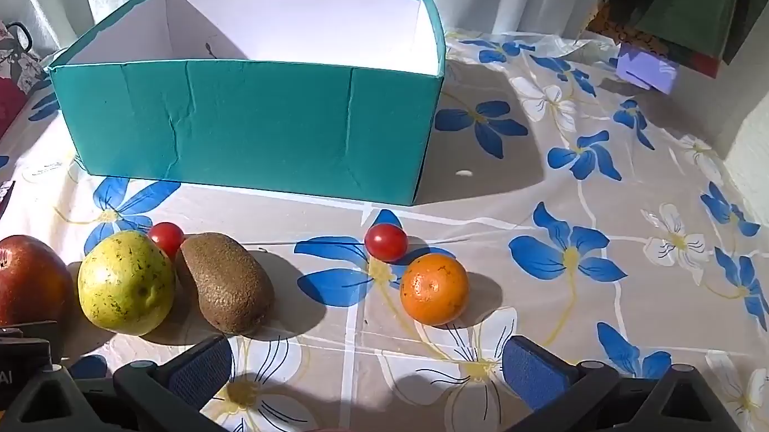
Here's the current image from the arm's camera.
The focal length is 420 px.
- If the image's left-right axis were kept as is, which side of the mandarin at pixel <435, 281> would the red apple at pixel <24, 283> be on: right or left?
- Left
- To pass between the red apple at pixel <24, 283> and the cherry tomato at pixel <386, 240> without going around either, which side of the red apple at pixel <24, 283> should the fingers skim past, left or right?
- Right
